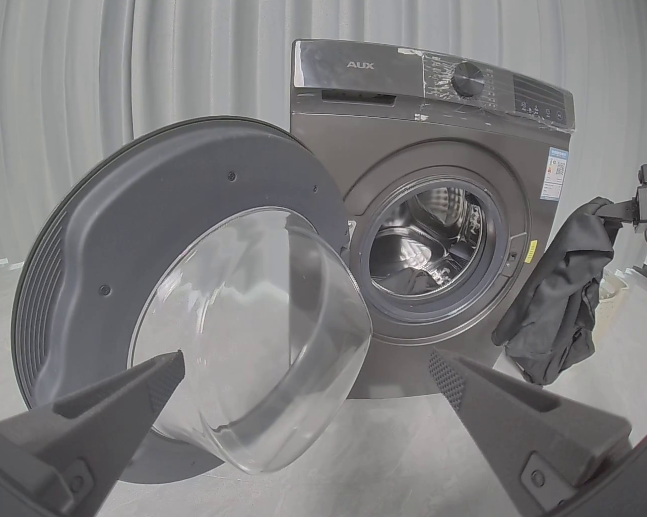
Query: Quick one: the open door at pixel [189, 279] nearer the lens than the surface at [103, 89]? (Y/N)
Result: Y
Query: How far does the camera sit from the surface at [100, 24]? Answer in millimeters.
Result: about 531 millimeters
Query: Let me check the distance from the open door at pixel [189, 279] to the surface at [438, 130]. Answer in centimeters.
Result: about 43.2 centimeters
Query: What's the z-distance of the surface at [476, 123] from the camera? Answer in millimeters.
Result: about 387 millimeters
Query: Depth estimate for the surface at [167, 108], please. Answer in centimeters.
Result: about 76.0 centimeters
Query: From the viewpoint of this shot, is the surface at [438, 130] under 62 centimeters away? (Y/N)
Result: Y
